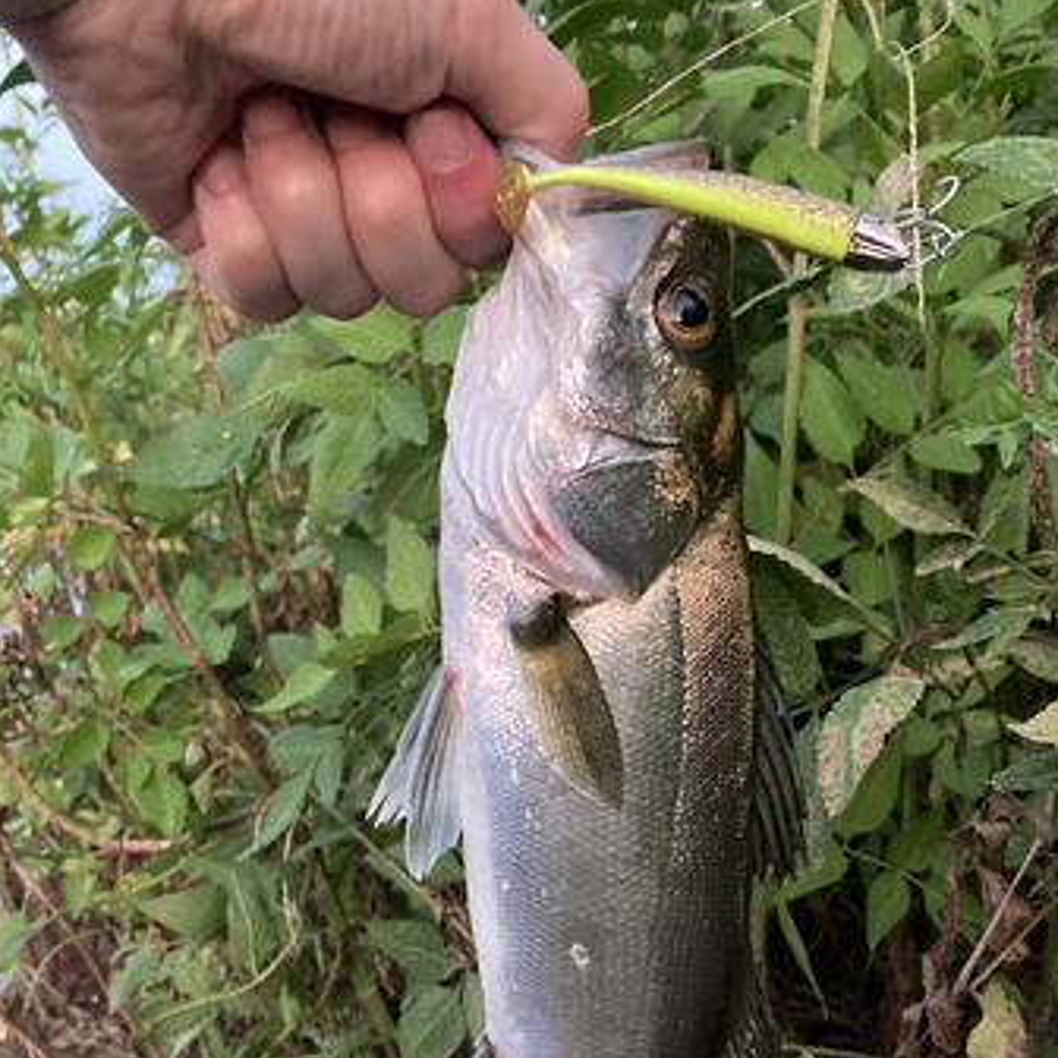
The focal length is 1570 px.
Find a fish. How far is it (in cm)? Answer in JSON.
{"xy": [599, 766], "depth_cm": 42.4}
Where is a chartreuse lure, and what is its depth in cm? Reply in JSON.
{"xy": [735, 209], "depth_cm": 35.0}
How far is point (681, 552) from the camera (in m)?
0.42
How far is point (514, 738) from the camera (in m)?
0.43
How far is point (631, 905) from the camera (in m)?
0.43
